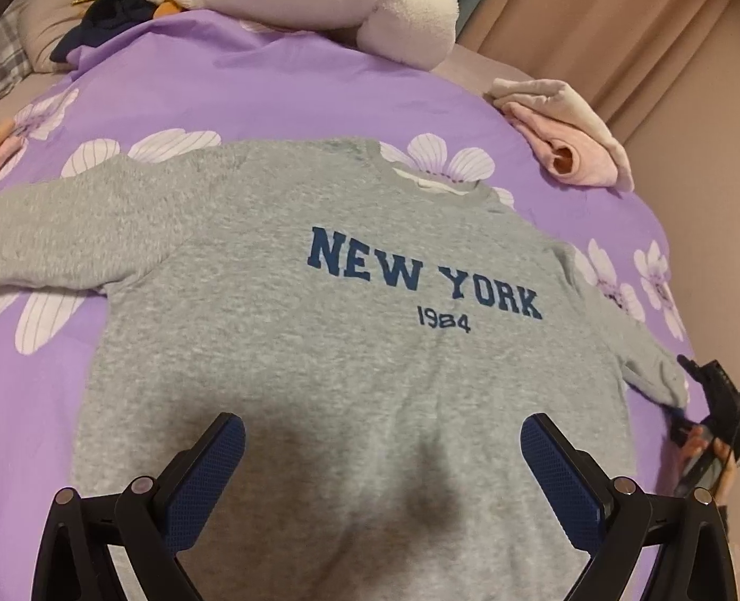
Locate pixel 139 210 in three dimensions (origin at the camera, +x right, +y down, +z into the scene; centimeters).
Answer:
(-17.7, -7.2, 20.0)

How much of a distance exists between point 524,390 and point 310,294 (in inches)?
6.59

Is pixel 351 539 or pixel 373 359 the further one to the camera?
pixel 373 359

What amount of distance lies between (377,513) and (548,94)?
599 mm

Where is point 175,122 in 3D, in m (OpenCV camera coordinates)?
(-0.212, -0.197, 0.272)

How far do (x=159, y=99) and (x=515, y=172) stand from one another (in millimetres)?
487

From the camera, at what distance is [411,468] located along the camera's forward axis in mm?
162

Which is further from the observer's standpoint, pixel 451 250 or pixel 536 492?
pixel 451 250

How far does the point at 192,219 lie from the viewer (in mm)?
204

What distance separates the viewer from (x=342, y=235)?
0.810ft

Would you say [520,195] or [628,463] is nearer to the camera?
[628,463]

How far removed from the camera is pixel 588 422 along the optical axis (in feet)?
0.72

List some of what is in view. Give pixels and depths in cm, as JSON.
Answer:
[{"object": "purple bedspread", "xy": [227, 91], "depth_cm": 32.1}, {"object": "grey sweatshirt", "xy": [333, 298], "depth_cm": 21.0}]

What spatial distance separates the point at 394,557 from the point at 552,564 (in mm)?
124

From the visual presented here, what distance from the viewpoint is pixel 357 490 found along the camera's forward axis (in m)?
0.15

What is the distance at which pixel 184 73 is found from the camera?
0.30 metres

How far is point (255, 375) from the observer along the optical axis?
0.534 ft

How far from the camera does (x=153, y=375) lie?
0.14 metres
